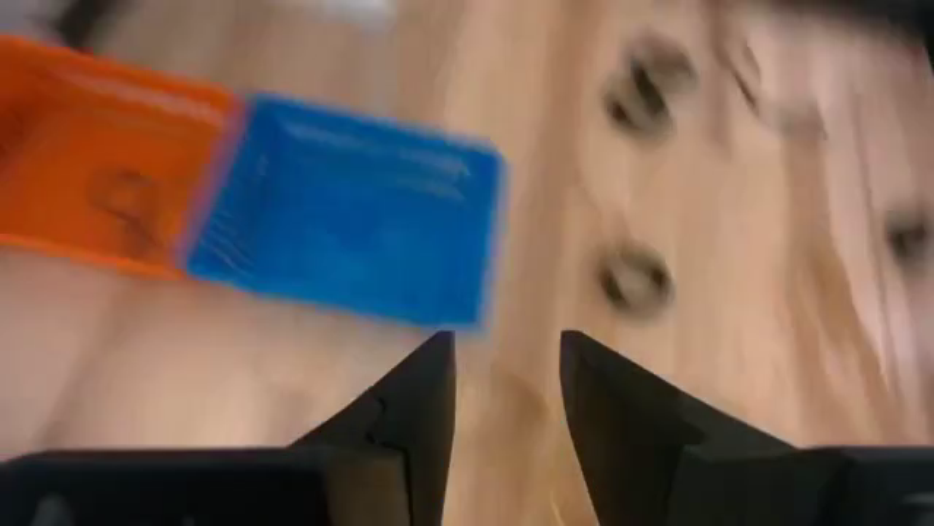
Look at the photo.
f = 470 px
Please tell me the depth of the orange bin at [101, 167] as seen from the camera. 29.3 cm
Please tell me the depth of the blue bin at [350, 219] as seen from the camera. 31.4 cm
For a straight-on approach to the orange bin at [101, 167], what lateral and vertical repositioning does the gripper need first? 24.2 cm left, 1.4 cm up
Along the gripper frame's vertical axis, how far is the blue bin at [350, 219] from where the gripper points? 2.2 cm down
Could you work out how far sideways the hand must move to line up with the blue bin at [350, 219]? 9.0 cm left
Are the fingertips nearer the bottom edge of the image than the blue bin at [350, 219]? yes
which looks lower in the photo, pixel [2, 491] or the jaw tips pixel [2, 491]
